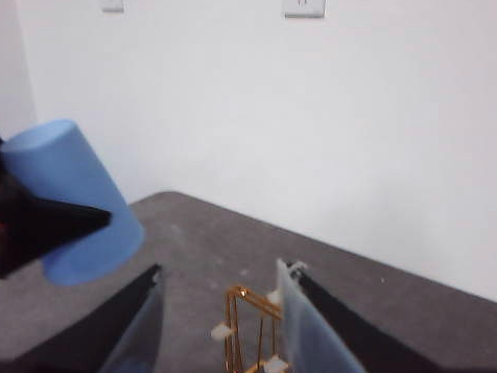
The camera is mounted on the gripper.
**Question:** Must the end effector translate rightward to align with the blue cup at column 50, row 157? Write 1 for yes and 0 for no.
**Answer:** 0

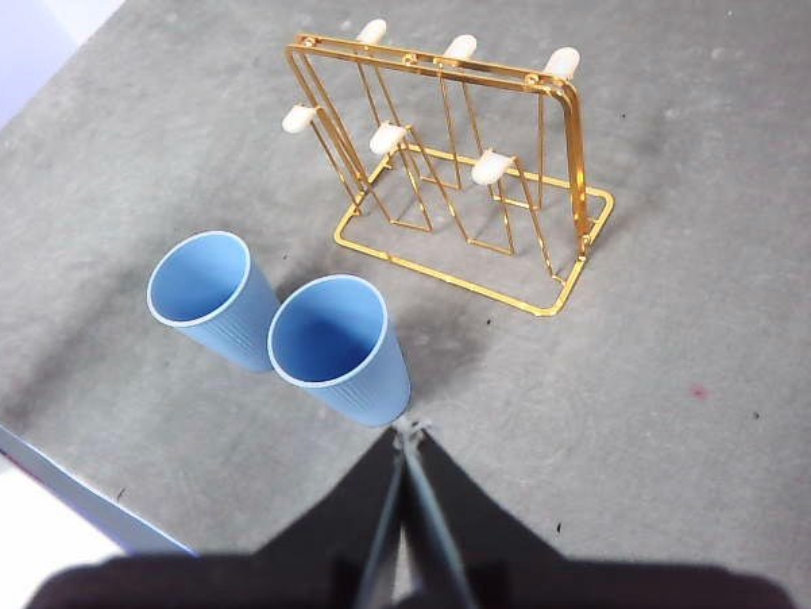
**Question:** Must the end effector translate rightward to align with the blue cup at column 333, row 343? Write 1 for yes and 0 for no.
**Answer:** 0

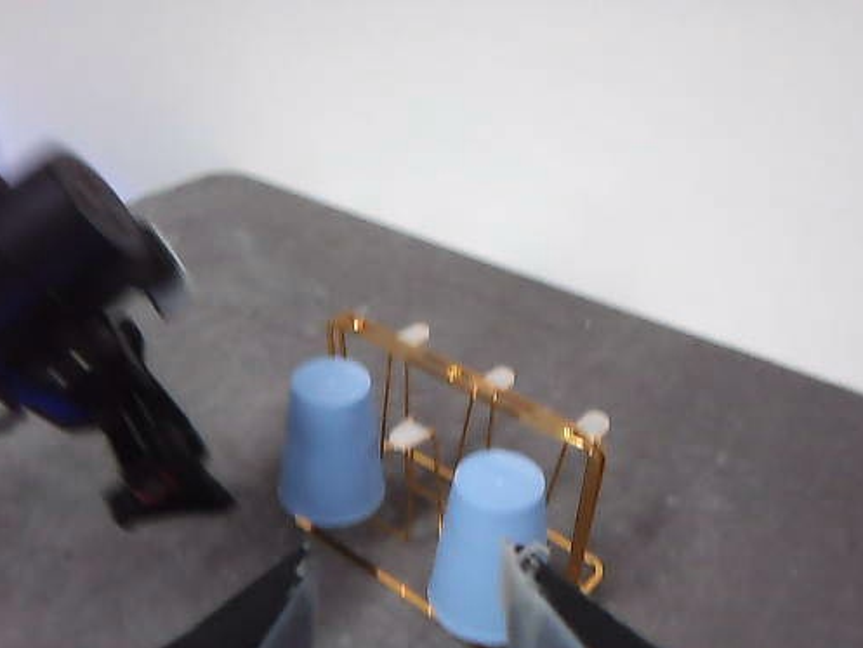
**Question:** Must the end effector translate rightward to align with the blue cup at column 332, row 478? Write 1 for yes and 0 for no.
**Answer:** 0

